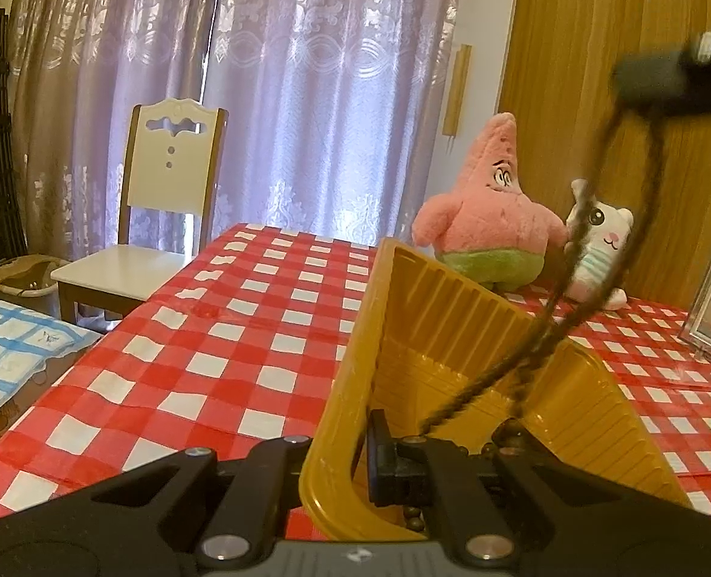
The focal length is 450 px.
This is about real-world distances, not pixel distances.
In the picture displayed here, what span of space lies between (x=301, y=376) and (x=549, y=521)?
11.26 inches

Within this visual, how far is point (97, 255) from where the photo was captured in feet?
4.53

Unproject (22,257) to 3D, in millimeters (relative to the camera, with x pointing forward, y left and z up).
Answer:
(1589, 1467, 153)

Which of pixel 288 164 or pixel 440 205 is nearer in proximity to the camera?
pixel 440 205

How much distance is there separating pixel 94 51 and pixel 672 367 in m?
1.95

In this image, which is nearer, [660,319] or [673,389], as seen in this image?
[673,389]

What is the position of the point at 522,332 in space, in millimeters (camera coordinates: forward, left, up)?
(329, -128, -33)

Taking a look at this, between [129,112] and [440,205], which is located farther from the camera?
[129,112]

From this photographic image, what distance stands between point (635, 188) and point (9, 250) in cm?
229.2

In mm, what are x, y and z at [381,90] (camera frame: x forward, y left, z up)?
(1394, -84, 657)

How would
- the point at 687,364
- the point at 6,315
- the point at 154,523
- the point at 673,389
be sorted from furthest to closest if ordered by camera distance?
1. the point at 6,315
2. the point at 687,364
3. the point at 673,389
4. the point at 154,523

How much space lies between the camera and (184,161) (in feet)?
4.59

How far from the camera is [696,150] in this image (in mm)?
597

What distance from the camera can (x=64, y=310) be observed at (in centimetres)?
121.5

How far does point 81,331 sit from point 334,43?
3.864 feet

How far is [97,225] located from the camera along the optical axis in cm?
158.5

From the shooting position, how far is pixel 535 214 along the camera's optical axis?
22.65 inches

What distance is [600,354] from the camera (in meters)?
0.47

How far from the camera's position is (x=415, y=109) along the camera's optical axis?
1403mm

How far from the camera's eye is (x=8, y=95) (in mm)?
1437

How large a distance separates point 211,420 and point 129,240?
1.53 metres

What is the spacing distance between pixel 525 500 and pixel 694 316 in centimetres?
63.5

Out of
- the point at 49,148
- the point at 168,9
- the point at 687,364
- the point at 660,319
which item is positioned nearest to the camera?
the point at 687,364
